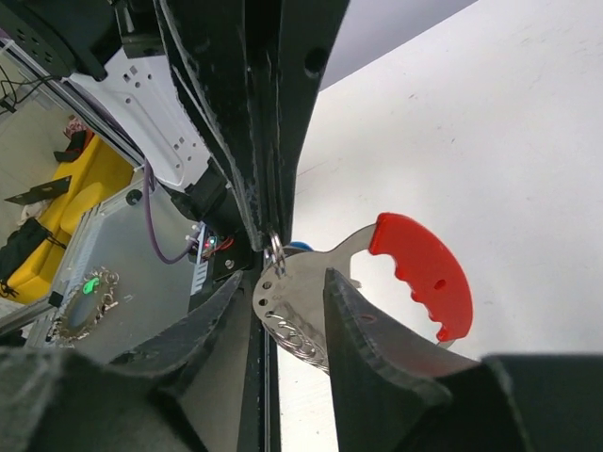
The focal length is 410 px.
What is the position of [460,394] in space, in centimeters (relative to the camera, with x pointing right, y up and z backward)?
(1.5, -1.6, -3.8)

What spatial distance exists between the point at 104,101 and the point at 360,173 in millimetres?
333

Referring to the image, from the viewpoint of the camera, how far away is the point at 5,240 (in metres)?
2.59

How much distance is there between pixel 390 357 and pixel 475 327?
33.3 centimetres

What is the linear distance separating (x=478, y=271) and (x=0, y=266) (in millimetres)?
2770

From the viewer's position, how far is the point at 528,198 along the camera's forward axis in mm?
414

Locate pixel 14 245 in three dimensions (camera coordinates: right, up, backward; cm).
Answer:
(-172.5, -11.6, -237.8)

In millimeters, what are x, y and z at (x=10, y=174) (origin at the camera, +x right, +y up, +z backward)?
(-2038, 360, -2775)

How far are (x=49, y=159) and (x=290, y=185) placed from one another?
3.58 meters

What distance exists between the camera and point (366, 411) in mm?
67

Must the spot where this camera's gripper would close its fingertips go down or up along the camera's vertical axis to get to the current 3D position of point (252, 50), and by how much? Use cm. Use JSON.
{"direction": "up", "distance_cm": 7.0}

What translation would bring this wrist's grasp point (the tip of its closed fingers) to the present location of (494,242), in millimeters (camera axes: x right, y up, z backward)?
(196, 3, -256)

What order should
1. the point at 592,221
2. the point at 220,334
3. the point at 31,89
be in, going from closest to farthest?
the point at 220,334
the point at 592,221
the point at 31,89

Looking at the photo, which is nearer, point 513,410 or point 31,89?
point 513,410

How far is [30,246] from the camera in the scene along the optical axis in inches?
92.82

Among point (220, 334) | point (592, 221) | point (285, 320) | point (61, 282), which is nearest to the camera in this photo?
point (220, 334)

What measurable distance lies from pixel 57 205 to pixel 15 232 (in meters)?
0.29

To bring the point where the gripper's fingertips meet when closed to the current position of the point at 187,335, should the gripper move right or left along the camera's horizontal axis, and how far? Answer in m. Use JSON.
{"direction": "left", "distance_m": 0.019}

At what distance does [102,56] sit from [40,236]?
7.987ft

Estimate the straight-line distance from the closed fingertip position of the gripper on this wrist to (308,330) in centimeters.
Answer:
4.9

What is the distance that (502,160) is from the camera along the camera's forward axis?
459 millimetres

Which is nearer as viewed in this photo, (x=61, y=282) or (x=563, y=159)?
(x=563, y=159)

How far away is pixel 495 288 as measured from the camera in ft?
1.24

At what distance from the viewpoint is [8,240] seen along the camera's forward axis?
97.97 inches

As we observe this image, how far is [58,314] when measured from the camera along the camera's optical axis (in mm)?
794

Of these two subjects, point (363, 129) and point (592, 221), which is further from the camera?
point (363, 129)

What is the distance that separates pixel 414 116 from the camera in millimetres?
584
